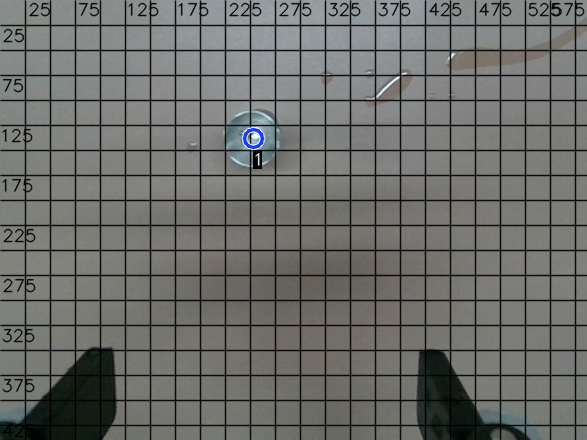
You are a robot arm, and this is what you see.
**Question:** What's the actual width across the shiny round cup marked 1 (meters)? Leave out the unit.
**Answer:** 0.062

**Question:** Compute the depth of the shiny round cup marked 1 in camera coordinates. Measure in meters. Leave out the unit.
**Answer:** 0.546

